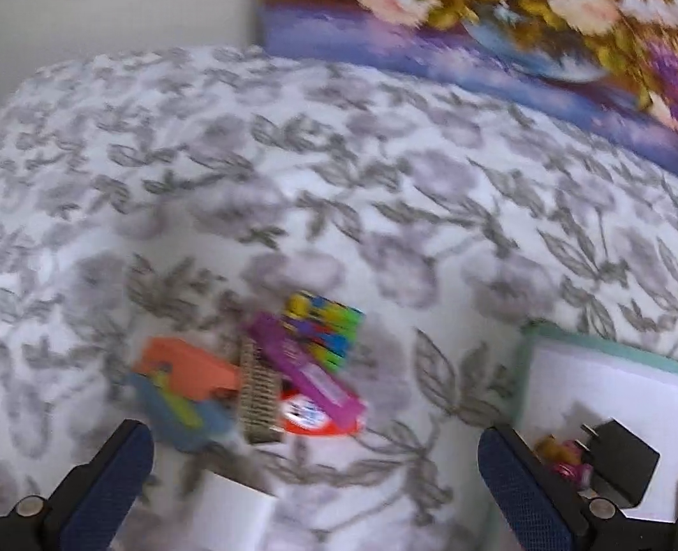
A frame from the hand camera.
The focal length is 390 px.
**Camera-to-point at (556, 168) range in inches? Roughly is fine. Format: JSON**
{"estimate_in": 13}

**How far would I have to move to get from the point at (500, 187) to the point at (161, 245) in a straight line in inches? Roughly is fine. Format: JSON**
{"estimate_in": 11}

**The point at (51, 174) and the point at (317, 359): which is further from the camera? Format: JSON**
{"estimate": "point at (51, 174)"}

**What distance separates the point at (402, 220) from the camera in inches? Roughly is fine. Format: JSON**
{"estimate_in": 11}

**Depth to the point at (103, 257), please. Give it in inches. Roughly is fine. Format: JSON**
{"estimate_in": 11}

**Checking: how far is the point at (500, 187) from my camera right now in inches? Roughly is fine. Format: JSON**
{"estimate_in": 12}

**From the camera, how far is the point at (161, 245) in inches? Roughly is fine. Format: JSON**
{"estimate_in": 11}

